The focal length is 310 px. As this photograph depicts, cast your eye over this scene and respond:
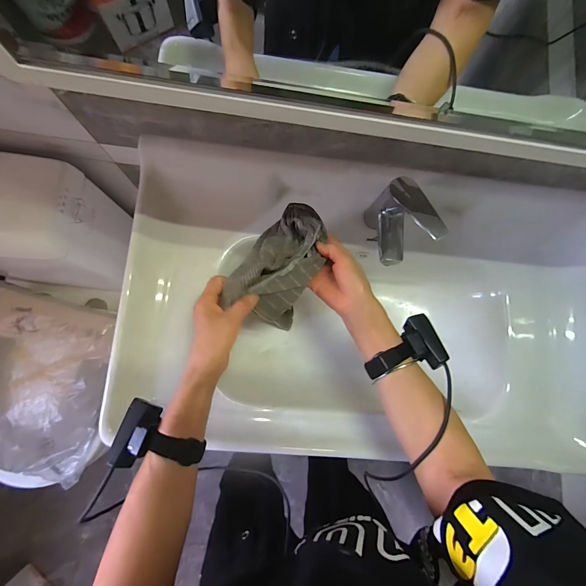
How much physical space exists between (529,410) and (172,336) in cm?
64.8

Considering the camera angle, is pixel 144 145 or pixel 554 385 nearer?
pixel 144 145

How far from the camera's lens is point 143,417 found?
1.136 ft

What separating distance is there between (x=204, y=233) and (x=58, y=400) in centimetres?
62.8

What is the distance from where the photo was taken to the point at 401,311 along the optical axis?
2.243ft

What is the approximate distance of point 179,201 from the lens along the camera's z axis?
20.96 inches

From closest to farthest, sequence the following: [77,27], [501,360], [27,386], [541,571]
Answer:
[541,571], [501,360], [27,386], [77,27]

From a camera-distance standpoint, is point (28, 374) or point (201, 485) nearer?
point (28, 374)

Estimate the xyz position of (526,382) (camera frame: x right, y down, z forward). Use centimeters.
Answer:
(43.6, 16.7, 57.7)

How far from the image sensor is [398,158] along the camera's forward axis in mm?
506

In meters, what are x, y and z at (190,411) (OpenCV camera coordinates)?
(-0.115, 0.132, 0.346)

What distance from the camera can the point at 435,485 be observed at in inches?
13.93

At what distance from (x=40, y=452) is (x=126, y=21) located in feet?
5.877

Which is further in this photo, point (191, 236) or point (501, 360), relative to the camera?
point (501, 360)

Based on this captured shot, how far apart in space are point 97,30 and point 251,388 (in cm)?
191.4

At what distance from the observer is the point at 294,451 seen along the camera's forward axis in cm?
48.1

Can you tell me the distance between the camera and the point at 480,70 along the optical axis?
41.66 inches

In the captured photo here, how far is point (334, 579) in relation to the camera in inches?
9.84

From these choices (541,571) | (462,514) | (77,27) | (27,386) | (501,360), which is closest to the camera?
(541,571)

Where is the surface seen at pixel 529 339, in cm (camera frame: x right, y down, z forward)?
(44.8, 8.8, 58.5)

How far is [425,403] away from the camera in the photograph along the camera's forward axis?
0.383 m

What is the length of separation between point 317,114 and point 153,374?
471 mm

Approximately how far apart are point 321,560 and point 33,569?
1590 mm
